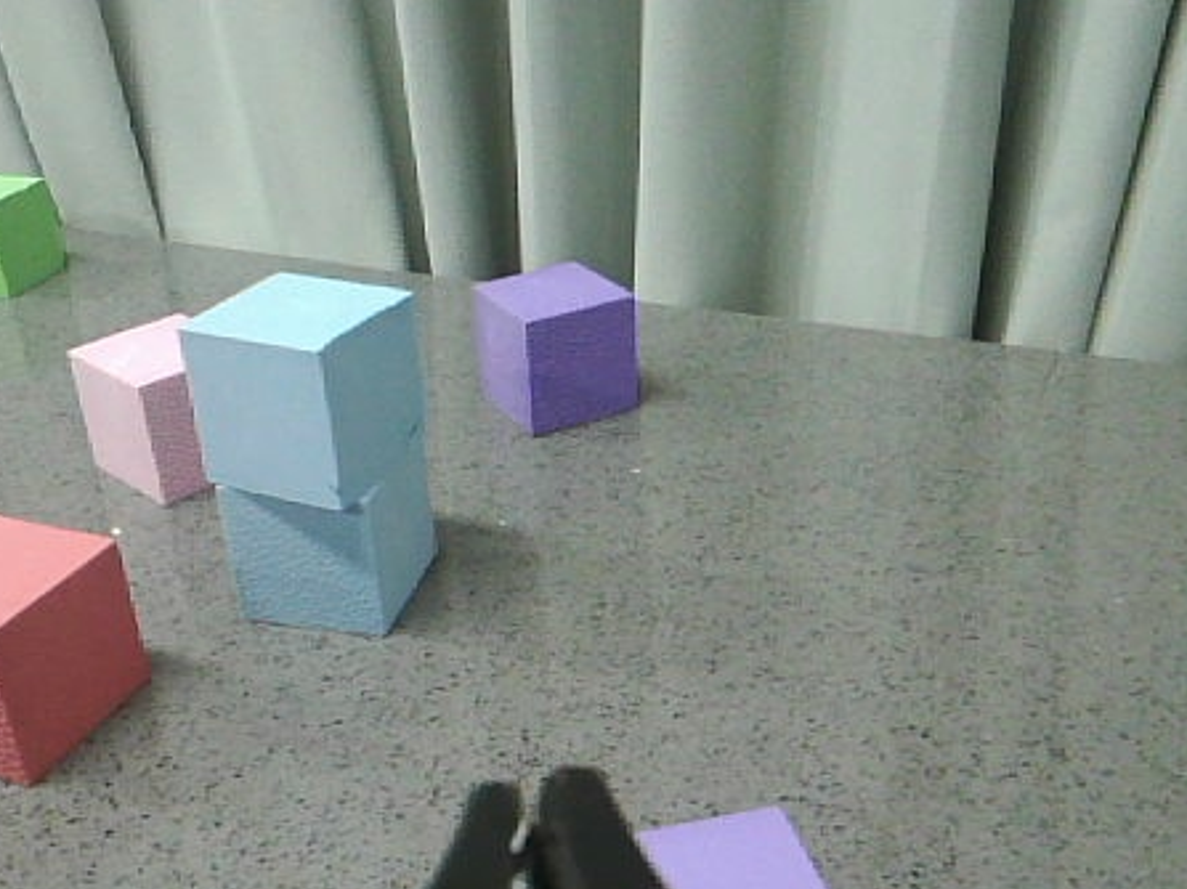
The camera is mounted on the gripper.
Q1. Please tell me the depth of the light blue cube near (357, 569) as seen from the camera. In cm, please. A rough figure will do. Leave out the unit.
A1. 48

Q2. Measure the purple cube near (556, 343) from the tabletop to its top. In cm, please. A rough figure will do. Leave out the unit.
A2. 6

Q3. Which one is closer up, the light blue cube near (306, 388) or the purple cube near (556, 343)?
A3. light blue cube

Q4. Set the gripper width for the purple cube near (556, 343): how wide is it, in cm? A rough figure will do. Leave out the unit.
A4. 8

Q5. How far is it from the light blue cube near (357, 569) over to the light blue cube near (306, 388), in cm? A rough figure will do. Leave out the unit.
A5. 8

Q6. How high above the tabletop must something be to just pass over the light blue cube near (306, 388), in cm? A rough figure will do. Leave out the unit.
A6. 12

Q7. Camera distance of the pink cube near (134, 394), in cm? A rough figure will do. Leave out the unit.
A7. 56

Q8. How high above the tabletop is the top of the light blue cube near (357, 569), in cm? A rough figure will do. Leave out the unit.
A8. 5

